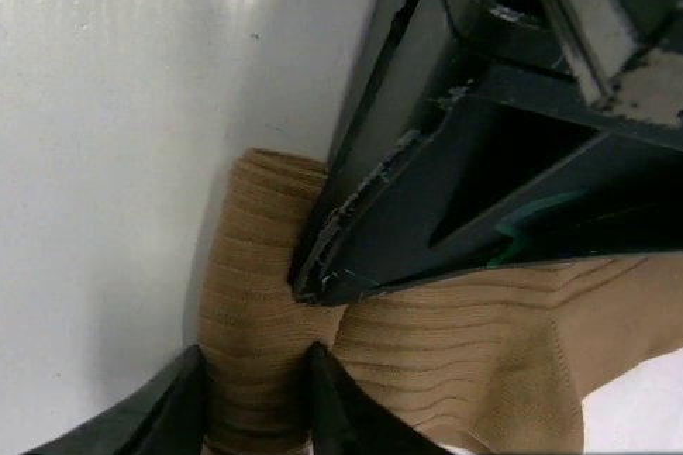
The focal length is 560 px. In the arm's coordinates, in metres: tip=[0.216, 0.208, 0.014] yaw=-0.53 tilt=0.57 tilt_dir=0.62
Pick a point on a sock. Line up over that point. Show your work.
Sock: at (254, 404)
Spot straight below the gripper: (256, 357)
Error right in the picture ≈ -0.003 m
Error up in the picture ≈ -0.006 m
Picture right, in the arm's axes = (cos(yaw), sin(yaw)) = (cos(-0.53), sin(-0.53)) = (0.863, -0.506)
Picture up, in the arm's axes = (-sin(yaw), cos(yaw)) = (0.506, 0.863)
Move = error right · picture right + error up · picture up = -0.003 · (0.863, -0.506) + (-0.006) · (0.506, 0.863) = (-0.006, -0.004) m
New position = tip + move = (0.216, 0.208) + (-0.006, -0.004) = (0.210, 0.204) m
Length of the move = √((-0.006)² + (-0.004)²) = 0.007 m
Lined up already (within 0.02 m)? 0.007 < 0.02, so yes
